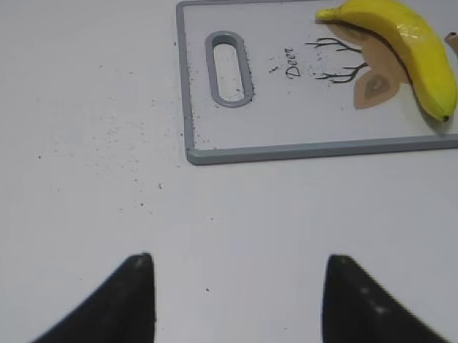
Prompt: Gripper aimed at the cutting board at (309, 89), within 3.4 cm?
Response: no

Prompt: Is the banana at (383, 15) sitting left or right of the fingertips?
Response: right

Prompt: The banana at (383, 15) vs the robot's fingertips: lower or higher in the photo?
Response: higher

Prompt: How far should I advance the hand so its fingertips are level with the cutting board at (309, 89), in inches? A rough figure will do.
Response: about 14 in

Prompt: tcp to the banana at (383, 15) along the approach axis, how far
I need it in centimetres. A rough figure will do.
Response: about 40 cm

